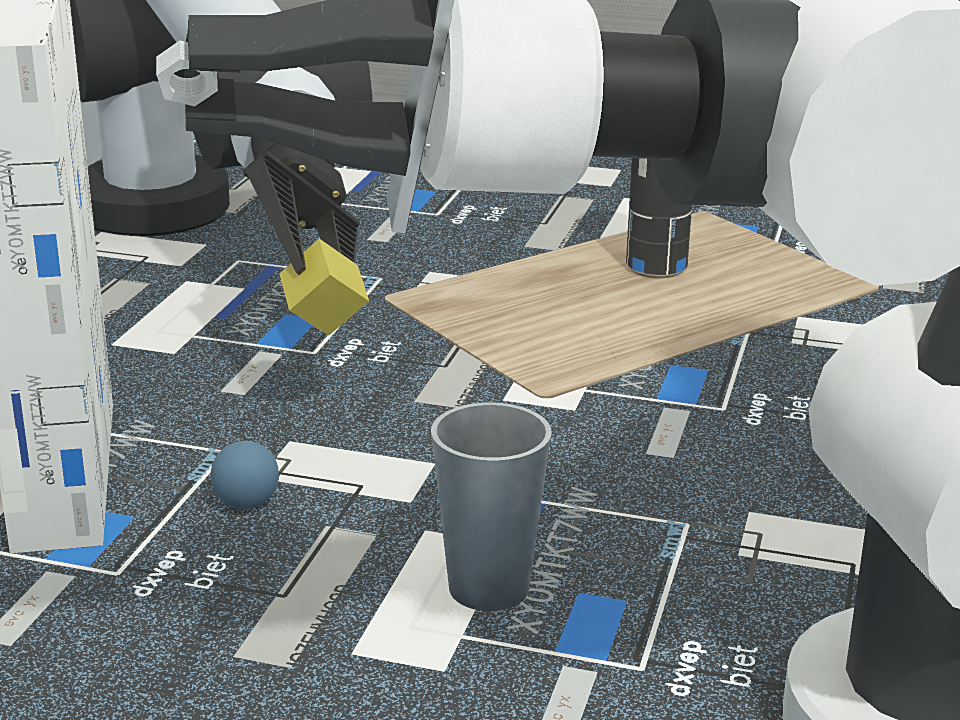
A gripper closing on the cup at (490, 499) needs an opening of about 5.5 centimetres.
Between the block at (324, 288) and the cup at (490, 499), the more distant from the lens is the block.
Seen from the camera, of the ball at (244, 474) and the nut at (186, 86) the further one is the ball.
